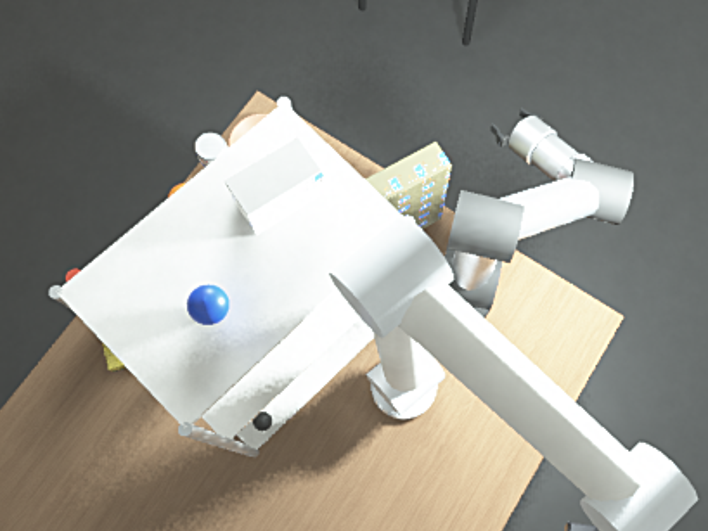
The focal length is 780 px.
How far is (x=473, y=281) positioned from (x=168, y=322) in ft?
1.961

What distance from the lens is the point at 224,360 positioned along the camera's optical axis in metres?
1.107

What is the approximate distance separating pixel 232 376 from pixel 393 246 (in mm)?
325

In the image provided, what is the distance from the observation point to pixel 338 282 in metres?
0.952

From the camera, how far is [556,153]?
4.897ft

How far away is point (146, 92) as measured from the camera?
267.0 cm

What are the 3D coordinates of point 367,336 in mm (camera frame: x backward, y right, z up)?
(-1684, 31, -152)

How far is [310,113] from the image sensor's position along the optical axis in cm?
262.9

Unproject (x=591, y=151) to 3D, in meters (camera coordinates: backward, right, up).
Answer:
(-2.554, 0.796, 0.386)

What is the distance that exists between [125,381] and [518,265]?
87.6 cm

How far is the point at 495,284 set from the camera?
4.933 ft

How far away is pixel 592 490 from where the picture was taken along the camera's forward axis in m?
0.969

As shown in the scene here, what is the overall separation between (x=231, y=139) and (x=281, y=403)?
610mm

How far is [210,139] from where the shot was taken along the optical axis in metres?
1.708

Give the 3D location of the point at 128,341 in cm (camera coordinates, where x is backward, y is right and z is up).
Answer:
(-112.0, -30.7, -10.5)

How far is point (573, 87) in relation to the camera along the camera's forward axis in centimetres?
262.5
